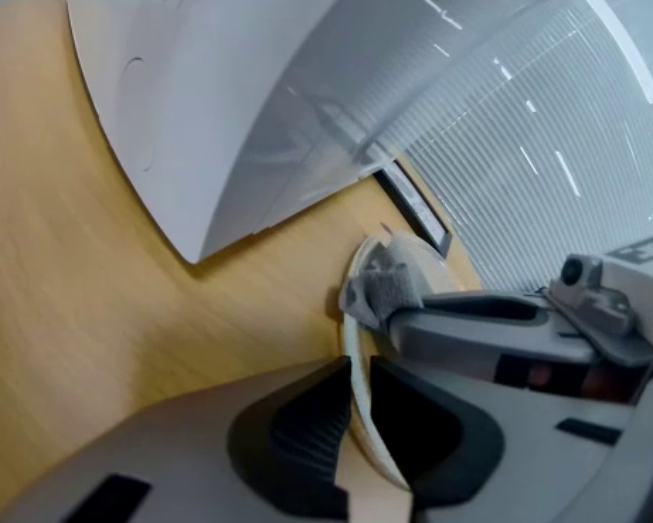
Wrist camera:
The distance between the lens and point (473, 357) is 0.08 metres.
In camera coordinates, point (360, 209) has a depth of 0.22 metres.
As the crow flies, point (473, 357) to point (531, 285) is 0.95 metres.
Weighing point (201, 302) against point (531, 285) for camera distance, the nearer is point (201, 302).
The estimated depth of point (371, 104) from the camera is 0.07 metres.
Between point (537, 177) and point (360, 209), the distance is 0.72 metres.
